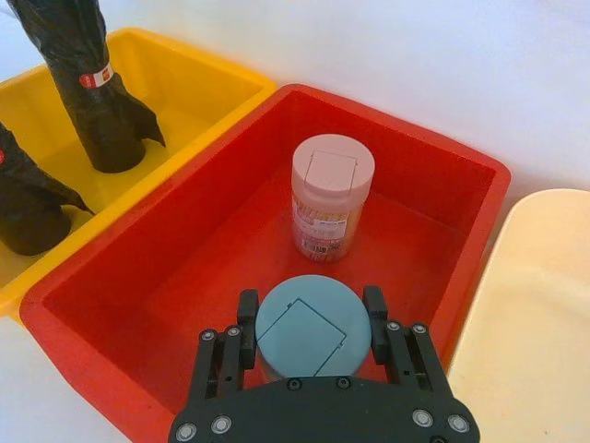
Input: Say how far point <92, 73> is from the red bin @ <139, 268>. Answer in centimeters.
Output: 14.0cm
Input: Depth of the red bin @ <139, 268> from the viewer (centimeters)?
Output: 22.1cm
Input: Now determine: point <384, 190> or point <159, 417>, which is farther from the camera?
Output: point <384, 190>
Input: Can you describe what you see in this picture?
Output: Your black gripper is around a jar above a bin with another jar in it, with a bin holding two black-wrapped objects on one side and an empty-looking pale container on the other.
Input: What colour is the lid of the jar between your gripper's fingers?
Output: Light blue
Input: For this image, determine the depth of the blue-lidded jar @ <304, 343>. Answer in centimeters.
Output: 14.1cm
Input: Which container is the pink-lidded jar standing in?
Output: The red bin
